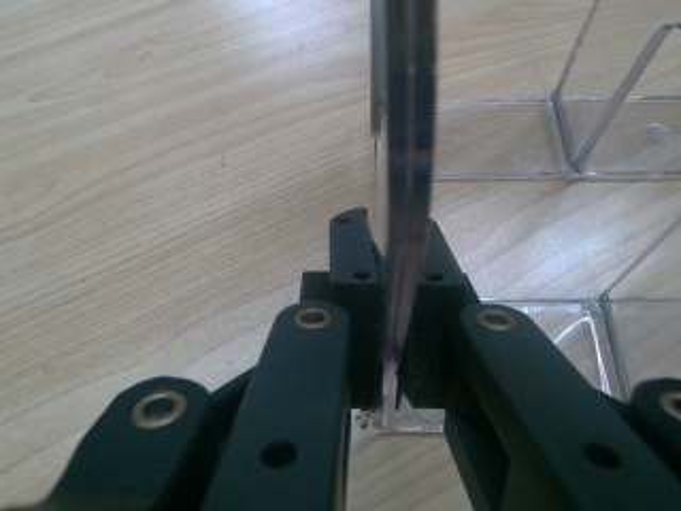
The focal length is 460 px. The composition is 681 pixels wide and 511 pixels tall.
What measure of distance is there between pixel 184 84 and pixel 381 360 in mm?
201

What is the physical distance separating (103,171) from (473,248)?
16.6 cm

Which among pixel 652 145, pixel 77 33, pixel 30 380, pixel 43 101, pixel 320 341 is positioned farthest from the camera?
pixel 77 33

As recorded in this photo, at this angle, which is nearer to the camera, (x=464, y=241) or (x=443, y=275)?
(x=443, y=275)

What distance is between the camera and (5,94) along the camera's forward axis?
240 millimetres

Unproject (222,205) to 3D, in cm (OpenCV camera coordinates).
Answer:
(-5.0, -2.1, 19.7)

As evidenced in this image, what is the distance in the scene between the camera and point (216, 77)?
0.764 ft

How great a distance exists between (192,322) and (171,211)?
0.053 meters

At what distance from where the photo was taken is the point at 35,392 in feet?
0.546

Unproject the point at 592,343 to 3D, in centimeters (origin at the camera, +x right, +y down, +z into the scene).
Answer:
(8.7, 3.1, 15.8)

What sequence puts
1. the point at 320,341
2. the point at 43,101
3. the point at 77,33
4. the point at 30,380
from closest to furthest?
the point at 320,341 < the point at 30,380 < the point at 43,101 < the point at 77,33

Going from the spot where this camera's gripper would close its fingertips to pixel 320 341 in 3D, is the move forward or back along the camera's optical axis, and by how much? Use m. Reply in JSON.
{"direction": "back", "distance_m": 0.035}

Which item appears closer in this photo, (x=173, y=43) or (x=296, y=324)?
(x=296, y=324)

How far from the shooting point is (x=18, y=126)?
0.750ft

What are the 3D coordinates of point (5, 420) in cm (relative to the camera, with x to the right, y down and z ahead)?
(-11.7, 5.8, 16.3)

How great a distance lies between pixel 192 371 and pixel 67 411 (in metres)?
0.045

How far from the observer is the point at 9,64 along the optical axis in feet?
0.824

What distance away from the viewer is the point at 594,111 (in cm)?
20.4

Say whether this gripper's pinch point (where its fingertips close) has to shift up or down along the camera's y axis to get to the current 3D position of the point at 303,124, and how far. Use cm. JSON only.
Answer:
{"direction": "up", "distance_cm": 5.6}

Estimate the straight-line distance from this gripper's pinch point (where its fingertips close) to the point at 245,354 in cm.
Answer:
8.2

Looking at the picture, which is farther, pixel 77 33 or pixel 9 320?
pixel 77 33

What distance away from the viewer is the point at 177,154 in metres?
0.212

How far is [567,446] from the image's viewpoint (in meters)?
0.052

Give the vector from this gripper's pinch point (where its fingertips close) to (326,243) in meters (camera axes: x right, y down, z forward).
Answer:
(-0.012, 0.000, 0.077)

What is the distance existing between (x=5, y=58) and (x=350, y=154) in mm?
203

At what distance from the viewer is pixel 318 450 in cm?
5.2
